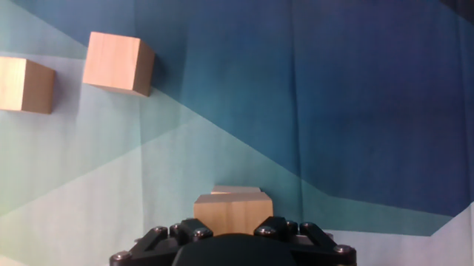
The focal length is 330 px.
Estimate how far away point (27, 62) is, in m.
0.383
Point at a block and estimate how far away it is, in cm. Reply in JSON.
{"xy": [121, 55], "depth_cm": 38.2}
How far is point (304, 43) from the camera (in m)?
0.441
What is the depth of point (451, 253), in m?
0.428
